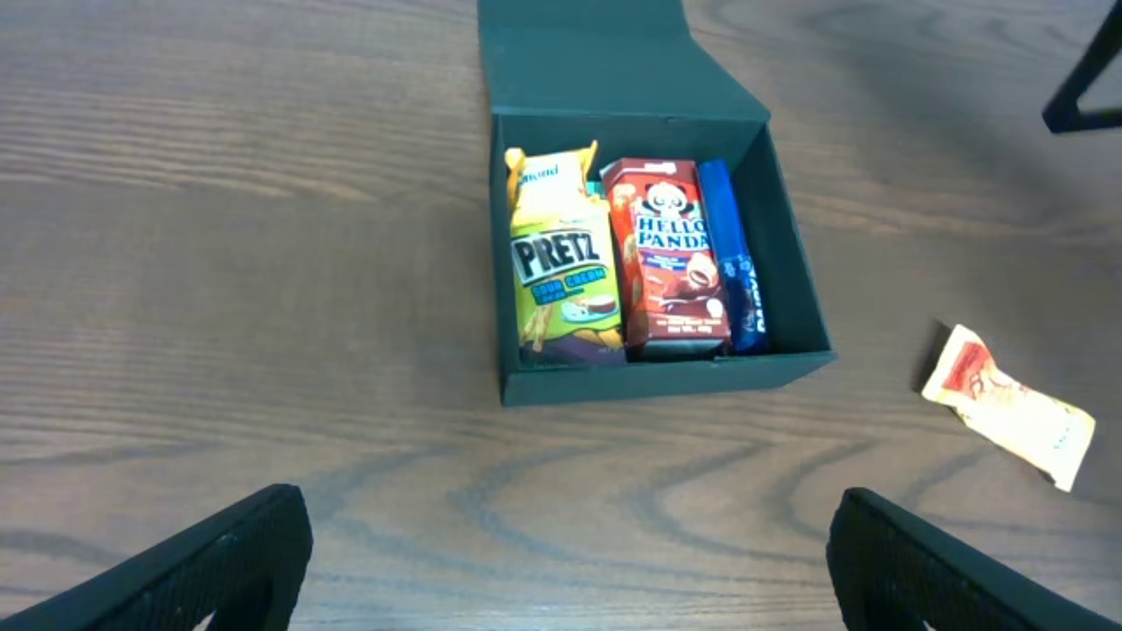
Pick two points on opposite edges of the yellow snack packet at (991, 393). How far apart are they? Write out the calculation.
True size ≈ 12.1 cm
Opposite edges: (940, 359), (1082, 456)
Size in the image = √((1082 − 940)² + (456 − 359)²) = 172 px
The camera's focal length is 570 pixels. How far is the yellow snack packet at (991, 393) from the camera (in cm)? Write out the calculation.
Depth = focal length × true size / size in the image = 570 × 12.1 / 172 = 40.1 cm
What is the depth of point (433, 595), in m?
0.335
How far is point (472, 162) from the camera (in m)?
0.453
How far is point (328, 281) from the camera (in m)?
0.398
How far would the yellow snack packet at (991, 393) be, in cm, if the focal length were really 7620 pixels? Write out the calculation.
Depth = focal length × true size / size in the image = 7620 × 12.1 / 172 = 536.1 cm
